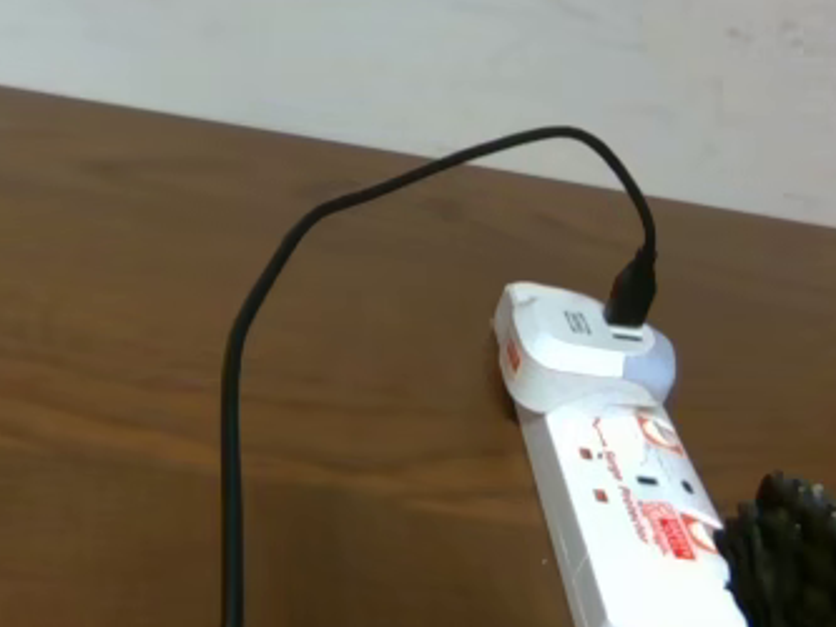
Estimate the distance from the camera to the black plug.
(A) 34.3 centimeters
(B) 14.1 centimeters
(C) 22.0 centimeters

(A)

